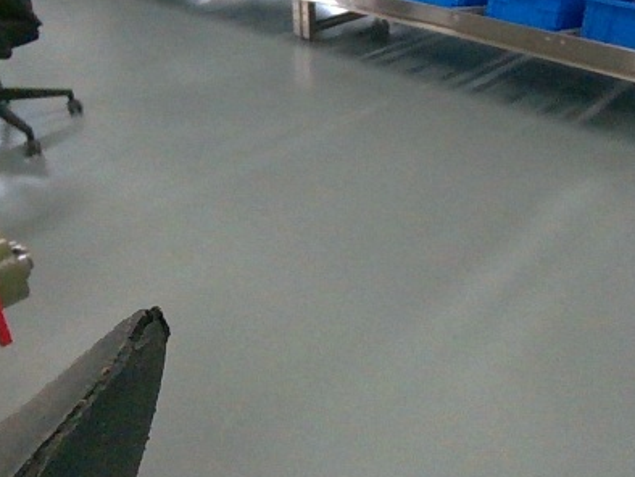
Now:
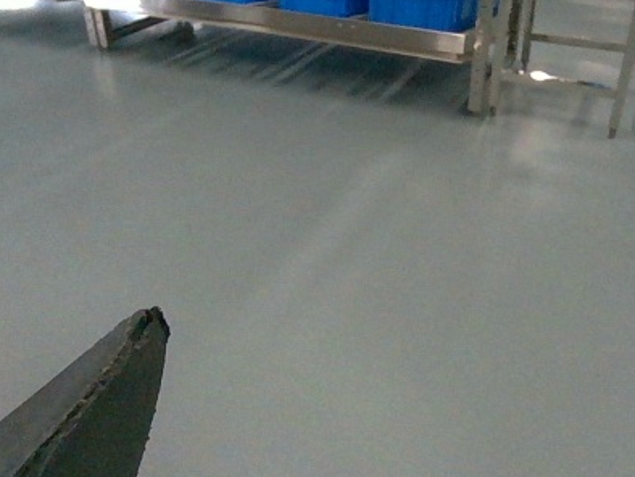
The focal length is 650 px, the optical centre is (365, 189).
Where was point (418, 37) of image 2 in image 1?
[633, 60]
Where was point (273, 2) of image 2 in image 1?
[479, 8]
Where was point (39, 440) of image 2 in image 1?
on the gripper
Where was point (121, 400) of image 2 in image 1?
on the gripper
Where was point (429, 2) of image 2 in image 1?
out of view
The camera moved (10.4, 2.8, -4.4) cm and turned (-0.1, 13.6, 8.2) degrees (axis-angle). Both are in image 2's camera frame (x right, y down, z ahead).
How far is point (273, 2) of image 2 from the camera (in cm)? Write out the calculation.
In image 1: (479, 8)
Lens distortion: small
With the camera's turn undone = (479, 8) rotated by (0.1, -13.6, -8.2) degrees = (297, 5)
Shift in x = 297 - 273 = 24 px
Pixels from centre = 297 - 365 = -68 px
Depth = (focal length × move right - pixels from centre × move ahead) / shift = (650 × 10.4 - (-68) × (-4.4)) / 24 = (6760 - 299.2) / 24 = 6460.8 / 24 = 269.2 cm
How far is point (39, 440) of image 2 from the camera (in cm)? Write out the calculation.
In image 1: it moves with the camera, so can't triangulate
Depth ≈ 7.0 cm
